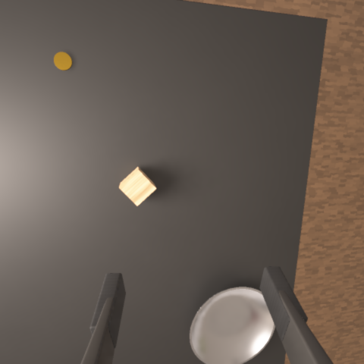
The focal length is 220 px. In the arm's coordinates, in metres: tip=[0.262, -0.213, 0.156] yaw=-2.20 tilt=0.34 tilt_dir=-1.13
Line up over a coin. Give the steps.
Coin: pixel (63, 61)
Going straight down, the gripper lands at: (161, 205)
Offset right in the image ≈ -0.099 m
Offset up in the image ≈ 0.173 m
Image right, in the arm's axes = (cos(yaw), sin(yaw)) = (cos(-2.20), sin(-2.20)) = (-0.589, -0.808)
Image up, in the arm's axes = (-sin(yaw), cos(yaw)) = (0.808, -0.589)
Move = offset right × image right + offset up × image up = -0.099 × (-0.589, -0.808) + 0.173 × (0.808, -0.589) = (0.198, -0.022) m
Target = tip + move = (0.262, -0.213) + (0.198, -0.022) = (0.460, -0.235) m
Length of the move = √(0.198² + (-0.022)²) = 0.199 m
Lined up to begin with (within 0.02 m)? 0.199 ≥ 0.02, so no
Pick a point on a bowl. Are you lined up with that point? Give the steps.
Bowl: pixel (231, 327)
Going straight down, the gripper lands at: (161, 205)
Offset right in the image ≈ 0.099 m
Offset up in the image ≈ -0.206 m
Image right, in the arm's axes = (cos(yaw), sin(yaw)) = (cos(-2.20), sin(-2.20)) = (-0.589, -0.808)
Image up, in the arm's axes = (-sin(yaw), cos(yaw)) = (0.808, -0.589)
Move = offset right × image right + offset up × image up = 0.099 × (-0.589, -0.808) + (-0.206) × (0.808, -0.589) = (-0.225, 0.041) m
Target = tip + move = (0.262, -0.213) + (-0.225, 0.041) = (0.037, -0.172) m
Length of the move = √((-0.225)² + 0.041²) = 0.229 m
Lined up (within 0.02 m)? 0.229 ≥ 0.02, so no
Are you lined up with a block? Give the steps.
Block: pixel (137, 186)
Going straight down, the gripper lands at: (161, 205)
Offset right in the image ≈ -0.029 m
Offset up in the image ≈ 0.035 m
Image right, in the arm's axes = (cos(yaw), sin(yaw)) = (cos(-2.20), sin(-2.20)) = (-0.589, -0.808)
Image up, in the arm's axes = (-sin(yaw), cos(yaw)) = (0.808, -0.589)
Move = offset right × image right + offset up × image up = -0.029 × (-0.589, -0.808) + 0.035 × (0.808, -0.589) = (0.045, 0.003) m
Target = tip + move = (0.262, -0.213) + (0.045, 0.003) = (0.307, -0.210) m
Length of the move = √(0.045² + 0.003²) = 0.045 m
Lined up (within 0.02 m)? 0.045 ≥ 0.02, so no
